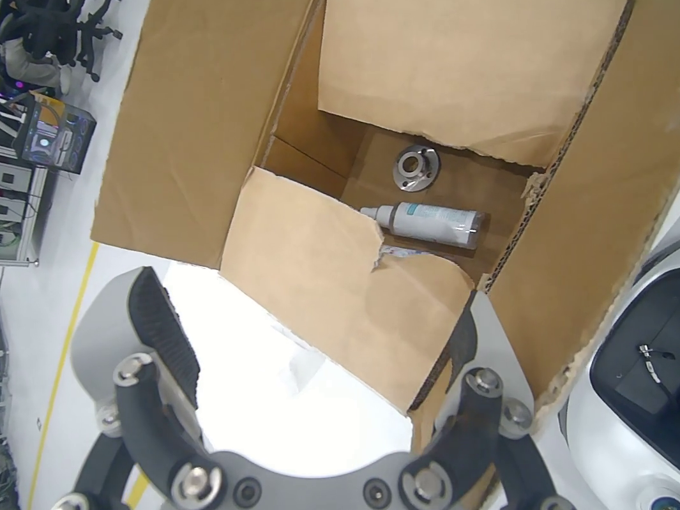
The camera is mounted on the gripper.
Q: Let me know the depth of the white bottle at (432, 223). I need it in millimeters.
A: Close to 322 millimeters.
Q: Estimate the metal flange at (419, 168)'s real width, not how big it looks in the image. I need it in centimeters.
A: Roughly 5.1 centimeters.
